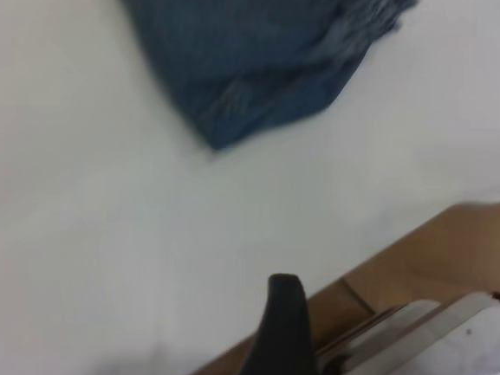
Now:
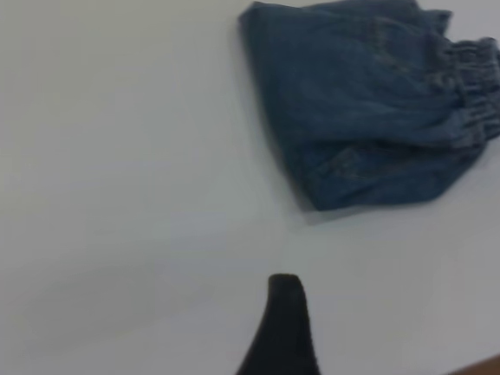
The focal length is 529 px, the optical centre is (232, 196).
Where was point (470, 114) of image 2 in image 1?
[351, 23]
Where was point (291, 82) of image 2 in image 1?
[165, 10]
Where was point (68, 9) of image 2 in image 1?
out of view
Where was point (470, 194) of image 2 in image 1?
[358, 95]
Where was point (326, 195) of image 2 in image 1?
[220, 135]
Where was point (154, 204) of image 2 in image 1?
[50, 177]
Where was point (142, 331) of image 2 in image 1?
[69, 311]
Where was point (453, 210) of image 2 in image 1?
[344, 117]
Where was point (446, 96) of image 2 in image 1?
[325, 2]
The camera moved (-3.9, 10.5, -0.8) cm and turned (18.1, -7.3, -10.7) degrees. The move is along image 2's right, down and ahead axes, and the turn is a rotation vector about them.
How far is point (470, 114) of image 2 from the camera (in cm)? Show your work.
Match in image 1: (351, 23)
Lens distortion: small
Without the rotation = (351, 23) rotated by (-18.1, 7.3, 10.7) degrees = (432, 223)
Shift in y = 223 - 114 = 109 px
Pixels from centre = 223 - 196 = 27 px
Depth = (focal length * move down - pixels from centre * move ahead) / shift = (529 * 10.5 - 27 * (-0.8)) / 109 = (5554.5 - (-21.6)) / 109 = 5576.1 / 109 = 51.2 cm
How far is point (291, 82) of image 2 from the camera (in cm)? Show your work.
Match in image 1: (165, 10)
Lens distortion: small
Without the rotation = (165, 10) rotated by (-18.1, 7.3, 10.7) degrees = (253, 182)
Shift in y = 182 - 82 = 100 px
Pixels from centre = 182 - 196 = -14 px
Depth = (focal length * move down - pixels from centre * move ahead) / shift = (529 * 10.5 - (-14) * (-0.8)) / 100 = (5554.5 - 11.2) / 100 = 5543.3 / 100 = 55.4 cm
